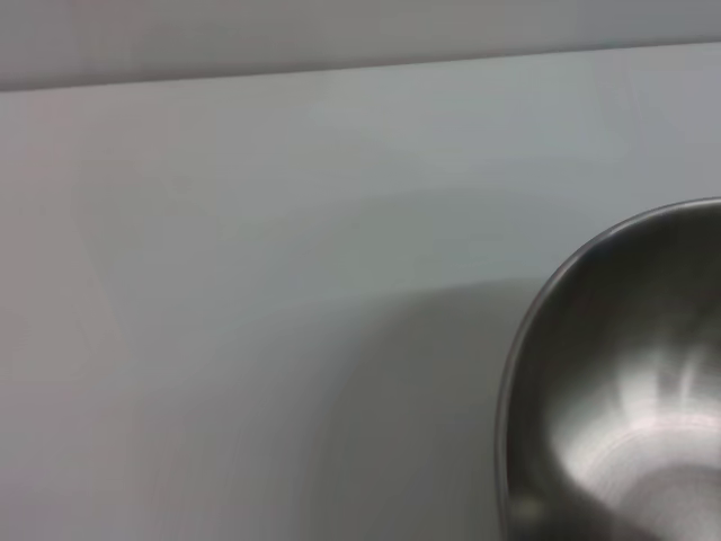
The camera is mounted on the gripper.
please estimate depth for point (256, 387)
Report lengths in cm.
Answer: 30.6 centimeters
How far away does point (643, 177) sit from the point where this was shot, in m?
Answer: 0.383 meters
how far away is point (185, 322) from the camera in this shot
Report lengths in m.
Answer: 0.322 meters
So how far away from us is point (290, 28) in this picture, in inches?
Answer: 15.8 inches
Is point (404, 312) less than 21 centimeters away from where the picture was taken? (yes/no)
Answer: no
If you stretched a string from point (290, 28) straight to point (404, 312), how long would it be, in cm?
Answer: 18.7 centimeters
